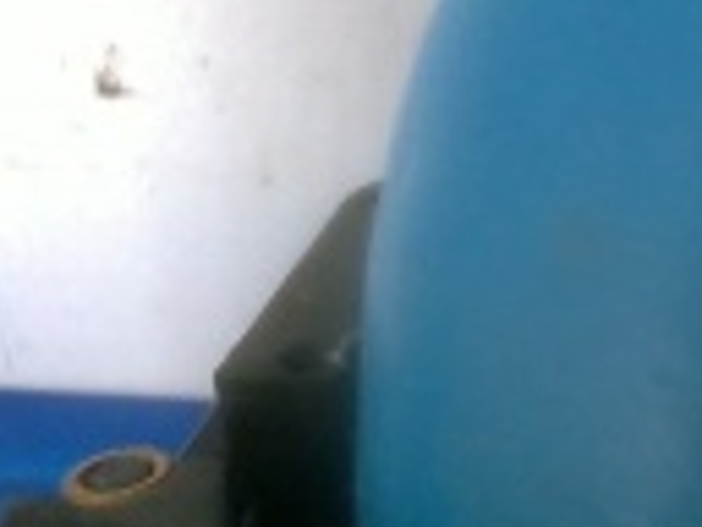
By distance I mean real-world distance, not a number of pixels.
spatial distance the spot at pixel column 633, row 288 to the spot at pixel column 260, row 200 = 253 millimetres
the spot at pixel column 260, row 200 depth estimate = 314 millimetres
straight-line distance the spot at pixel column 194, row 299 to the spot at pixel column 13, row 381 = 58 millimetres
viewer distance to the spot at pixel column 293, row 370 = 82 millimetres
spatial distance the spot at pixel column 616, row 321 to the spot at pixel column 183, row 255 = 267 millimetres
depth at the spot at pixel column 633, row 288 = 64 millimetres
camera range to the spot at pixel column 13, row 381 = 354 millimetres
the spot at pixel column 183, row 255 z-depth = 326 millimetres
